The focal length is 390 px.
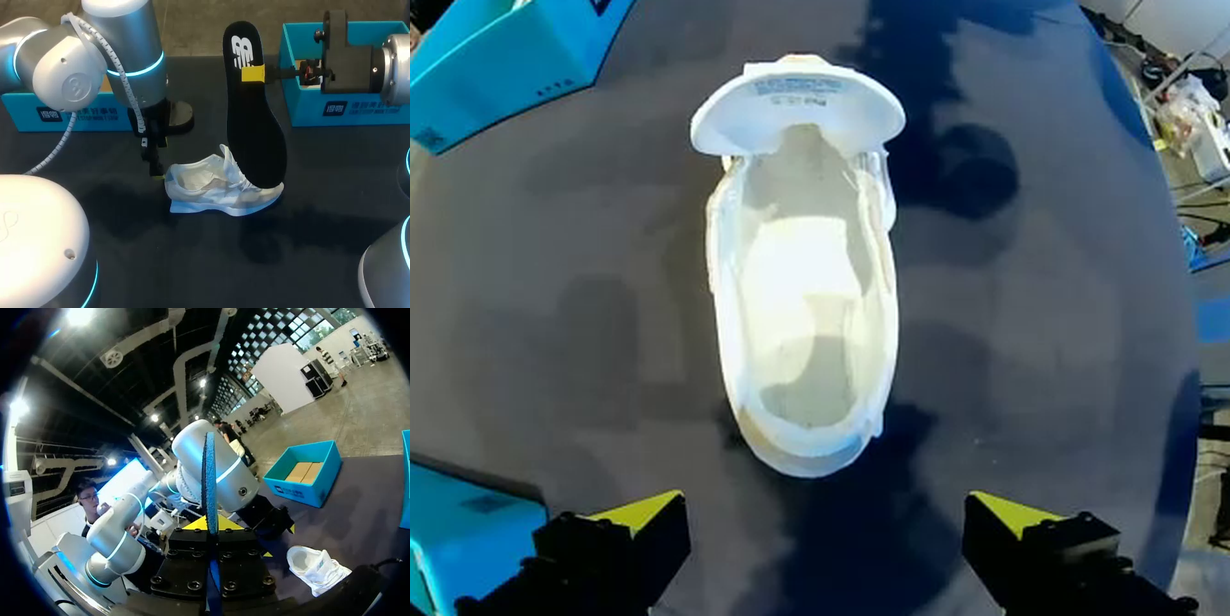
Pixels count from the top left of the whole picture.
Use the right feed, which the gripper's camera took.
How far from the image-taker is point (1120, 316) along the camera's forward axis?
0.887ft

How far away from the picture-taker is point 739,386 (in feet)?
0.524

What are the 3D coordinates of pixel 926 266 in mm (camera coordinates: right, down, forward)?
(77, -31, 274)

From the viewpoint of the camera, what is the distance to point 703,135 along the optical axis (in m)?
0.127

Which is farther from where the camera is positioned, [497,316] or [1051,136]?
[1051,136]

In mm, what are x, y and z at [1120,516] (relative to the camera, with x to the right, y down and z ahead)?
(277, 181, 235)

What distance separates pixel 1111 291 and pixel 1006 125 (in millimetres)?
177

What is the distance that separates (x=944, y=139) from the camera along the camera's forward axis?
0.975ft

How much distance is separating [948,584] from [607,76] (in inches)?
22.48

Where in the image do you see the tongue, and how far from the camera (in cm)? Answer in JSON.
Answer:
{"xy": [797, 103], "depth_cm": 12.5}

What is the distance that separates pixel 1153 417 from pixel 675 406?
1.371 feet

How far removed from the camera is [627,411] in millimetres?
252

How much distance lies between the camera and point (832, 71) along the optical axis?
0.352 ft

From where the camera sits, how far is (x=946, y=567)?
0.231 metres

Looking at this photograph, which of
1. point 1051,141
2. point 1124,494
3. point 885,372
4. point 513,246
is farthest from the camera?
point 1051,141

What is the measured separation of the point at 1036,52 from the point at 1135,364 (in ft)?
1.185

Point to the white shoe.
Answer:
[797, 316]

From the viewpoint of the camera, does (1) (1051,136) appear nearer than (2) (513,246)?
No

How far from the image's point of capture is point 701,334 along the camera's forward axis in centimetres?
26.3
